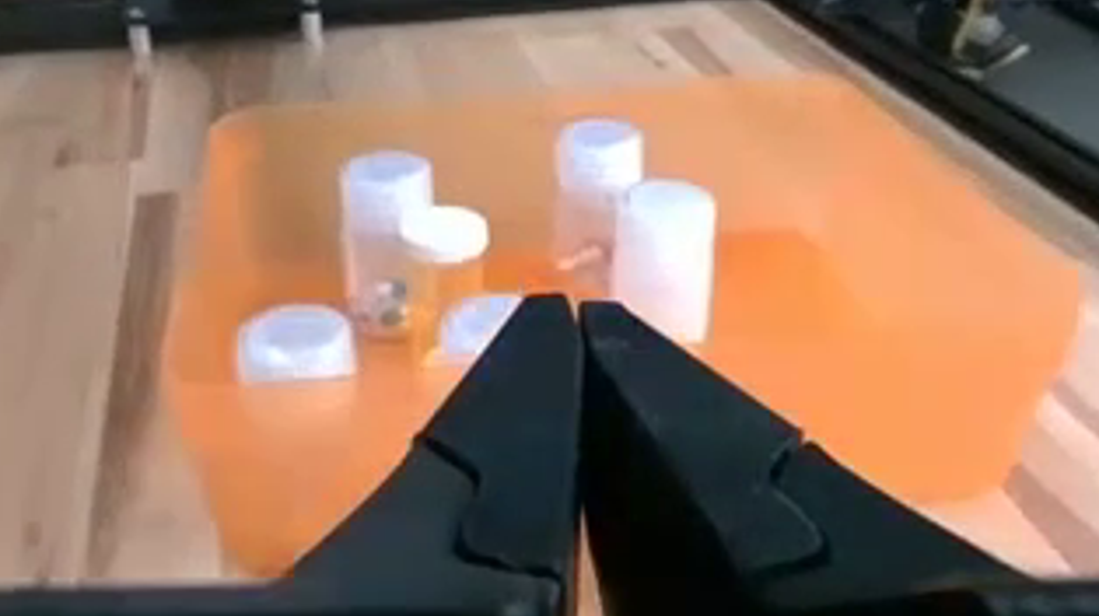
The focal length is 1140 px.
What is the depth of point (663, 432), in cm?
7.5
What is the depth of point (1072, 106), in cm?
284.2
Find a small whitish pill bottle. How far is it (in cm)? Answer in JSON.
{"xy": [386, 176], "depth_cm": 38.8}
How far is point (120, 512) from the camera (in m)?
0.338
